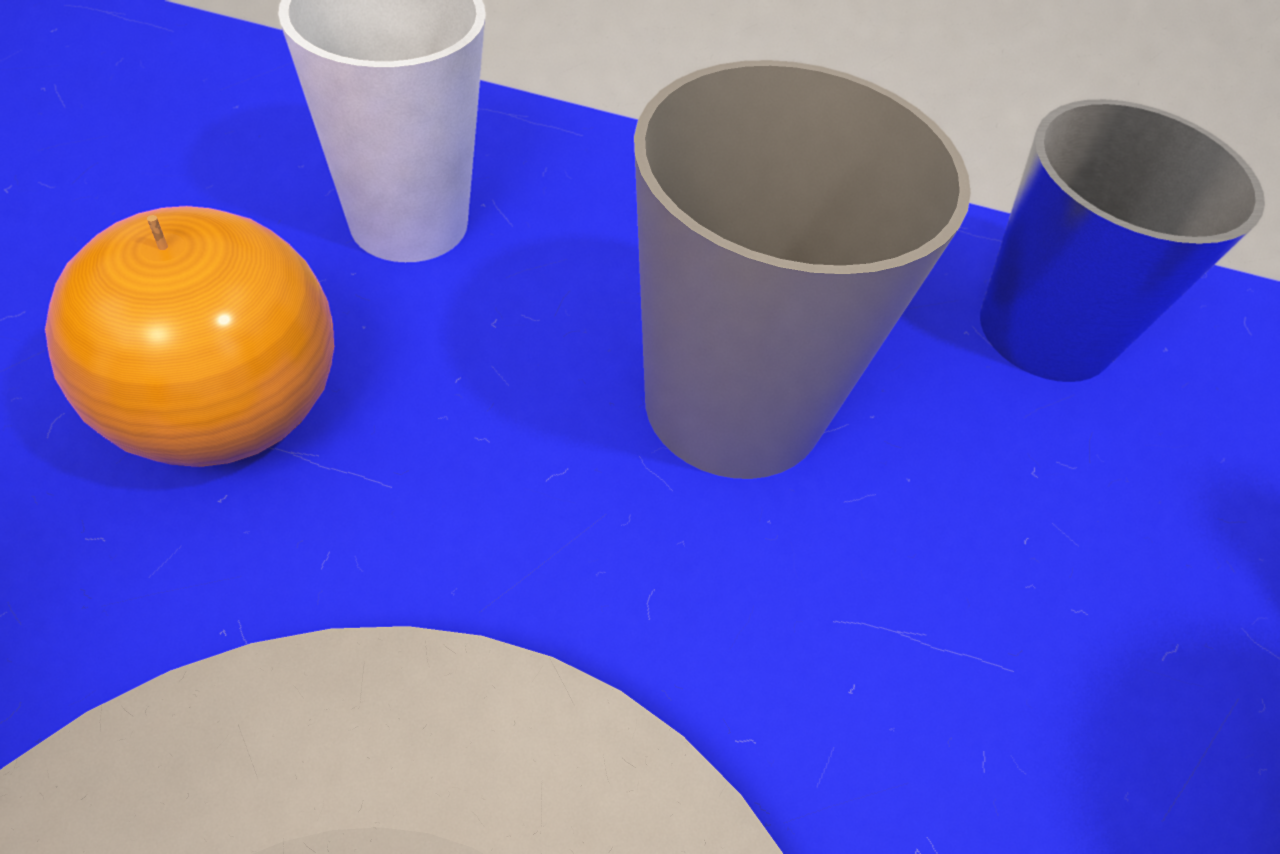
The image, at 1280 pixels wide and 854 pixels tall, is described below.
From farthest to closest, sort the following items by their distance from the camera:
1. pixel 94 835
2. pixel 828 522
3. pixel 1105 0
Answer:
pixel 1105 0
pixel 828 522
pixel 94 835

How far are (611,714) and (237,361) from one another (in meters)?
0.14

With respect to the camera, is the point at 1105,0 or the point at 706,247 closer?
the point at 706,247

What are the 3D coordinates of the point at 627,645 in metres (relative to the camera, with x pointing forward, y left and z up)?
(0.286, 0.004, -0.065)

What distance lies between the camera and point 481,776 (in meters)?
0.25

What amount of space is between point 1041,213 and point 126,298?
281 mm

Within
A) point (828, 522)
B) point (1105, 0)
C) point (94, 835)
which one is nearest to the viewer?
point (94, 835)

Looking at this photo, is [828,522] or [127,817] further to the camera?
[828,522]

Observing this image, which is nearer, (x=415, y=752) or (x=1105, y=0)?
(x=415, y=752)

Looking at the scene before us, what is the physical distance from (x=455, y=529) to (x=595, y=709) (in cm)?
7.8

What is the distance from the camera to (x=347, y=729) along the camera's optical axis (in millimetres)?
252

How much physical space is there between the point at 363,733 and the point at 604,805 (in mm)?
65

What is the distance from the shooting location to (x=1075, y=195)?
12.13 inches

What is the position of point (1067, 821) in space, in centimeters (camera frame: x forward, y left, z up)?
(26.6, -11.8, -10.9)

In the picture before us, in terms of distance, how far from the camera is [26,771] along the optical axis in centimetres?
23.5

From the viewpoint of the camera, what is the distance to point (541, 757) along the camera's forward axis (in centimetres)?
25.2

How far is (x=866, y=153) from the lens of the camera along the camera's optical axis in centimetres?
29.6

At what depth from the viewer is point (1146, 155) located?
0.35 meters

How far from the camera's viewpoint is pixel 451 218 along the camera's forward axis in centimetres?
36.7

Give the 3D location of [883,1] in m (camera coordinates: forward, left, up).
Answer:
(1.877, -0.473, 0.826)

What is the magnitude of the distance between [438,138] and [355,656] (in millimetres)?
175

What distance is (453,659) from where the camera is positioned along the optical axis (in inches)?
10.36

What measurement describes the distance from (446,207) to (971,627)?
9.22 inches
